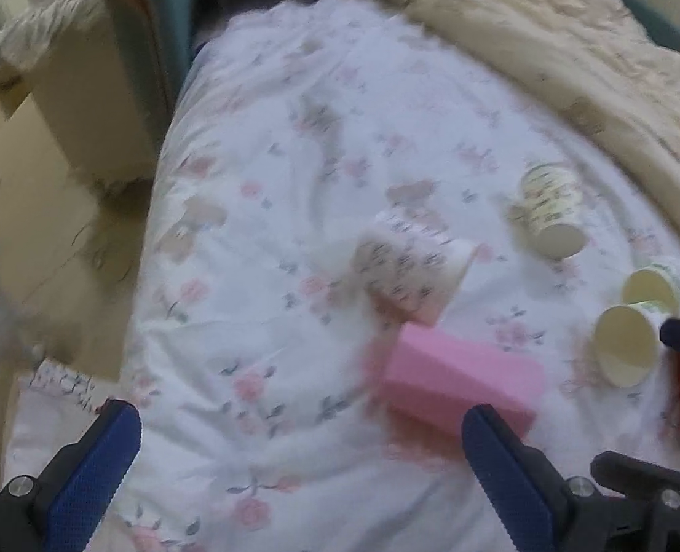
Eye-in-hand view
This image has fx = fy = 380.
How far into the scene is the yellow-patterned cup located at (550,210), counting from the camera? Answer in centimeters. 30.5cm
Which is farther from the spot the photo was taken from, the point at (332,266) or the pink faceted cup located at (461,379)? The point at (332,266)
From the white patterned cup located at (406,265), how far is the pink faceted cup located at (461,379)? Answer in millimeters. 80mm
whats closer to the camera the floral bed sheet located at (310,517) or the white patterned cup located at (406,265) The floral bed sheet
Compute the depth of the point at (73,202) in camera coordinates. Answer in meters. 0.897m
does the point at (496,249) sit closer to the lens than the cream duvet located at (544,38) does Yes
